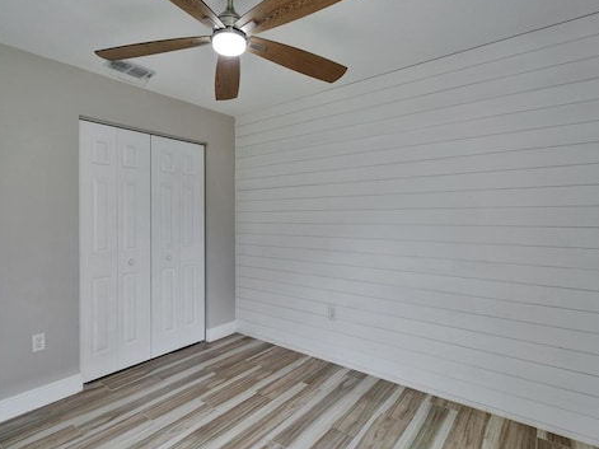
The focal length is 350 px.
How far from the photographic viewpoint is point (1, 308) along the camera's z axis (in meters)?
2.18

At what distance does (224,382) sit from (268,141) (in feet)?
7.72

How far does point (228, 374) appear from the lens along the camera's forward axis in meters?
2.93

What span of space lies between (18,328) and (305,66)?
8.49ft

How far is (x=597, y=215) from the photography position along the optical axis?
2154 mm

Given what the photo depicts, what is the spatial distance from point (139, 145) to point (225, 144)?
3.44ft

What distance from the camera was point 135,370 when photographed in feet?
9.60

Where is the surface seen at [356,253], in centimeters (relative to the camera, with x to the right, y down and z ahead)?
(49, 25, 307)

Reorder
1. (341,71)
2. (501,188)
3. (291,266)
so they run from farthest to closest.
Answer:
1. (291,266)
2. (501,188)
3. (341,71)

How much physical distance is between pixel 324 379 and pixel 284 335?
0.77 m

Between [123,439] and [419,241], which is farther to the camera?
[419,241]

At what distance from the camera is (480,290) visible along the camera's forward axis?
2508 millimetres

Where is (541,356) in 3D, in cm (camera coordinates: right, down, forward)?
(151, 83, 231)

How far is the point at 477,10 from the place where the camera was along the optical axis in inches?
82.5

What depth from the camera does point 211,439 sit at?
2083mm

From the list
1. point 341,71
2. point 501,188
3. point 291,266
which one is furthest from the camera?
point 291,266

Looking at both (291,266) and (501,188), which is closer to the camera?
(501,188)

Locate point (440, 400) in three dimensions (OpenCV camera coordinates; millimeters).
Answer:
(1029, 1295, 2656)

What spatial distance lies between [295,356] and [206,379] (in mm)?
902

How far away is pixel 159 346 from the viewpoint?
3211 millimetres

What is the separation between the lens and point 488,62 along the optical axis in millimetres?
2469

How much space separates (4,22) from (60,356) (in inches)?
89.9

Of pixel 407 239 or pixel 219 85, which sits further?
pixel 407 239
